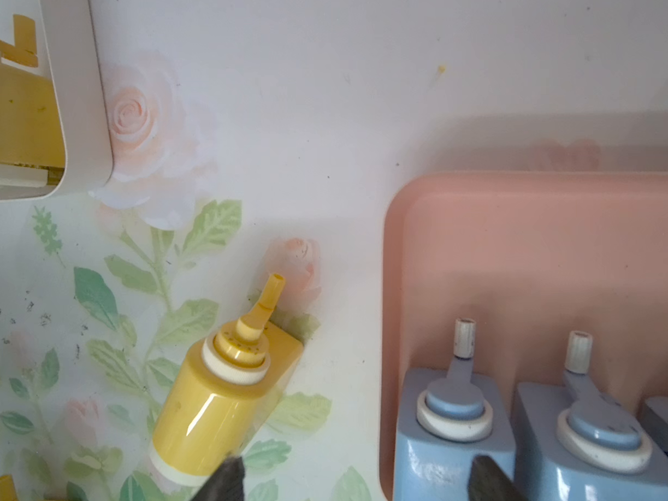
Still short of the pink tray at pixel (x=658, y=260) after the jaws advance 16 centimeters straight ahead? nope
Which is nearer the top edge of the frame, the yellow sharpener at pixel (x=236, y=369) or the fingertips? the yellow sharpener at pixel (x=236, y=369)
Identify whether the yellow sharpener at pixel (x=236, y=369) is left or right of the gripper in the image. left
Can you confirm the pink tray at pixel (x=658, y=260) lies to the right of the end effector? yep
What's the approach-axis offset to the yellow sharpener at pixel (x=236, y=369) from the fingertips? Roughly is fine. about 3 inches
